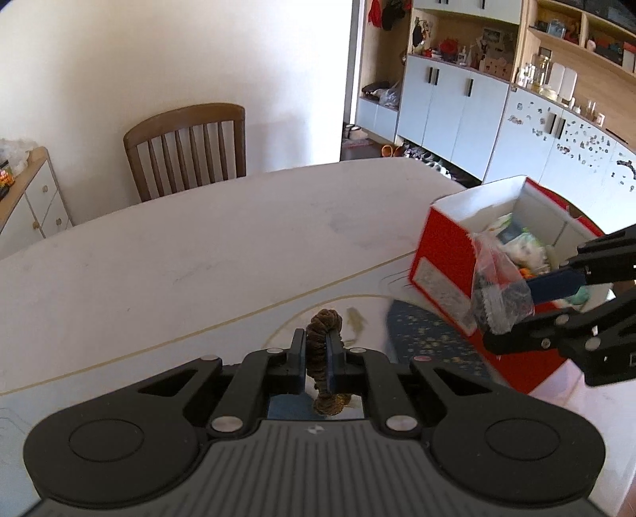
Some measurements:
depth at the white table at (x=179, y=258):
37.4 cm
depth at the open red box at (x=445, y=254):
28.5 cm
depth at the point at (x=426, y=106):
217.7 cm
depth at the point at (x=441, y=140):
218.3 cm
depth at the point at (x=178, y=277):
34.7 cm
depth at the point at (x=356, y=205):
46.8 cm
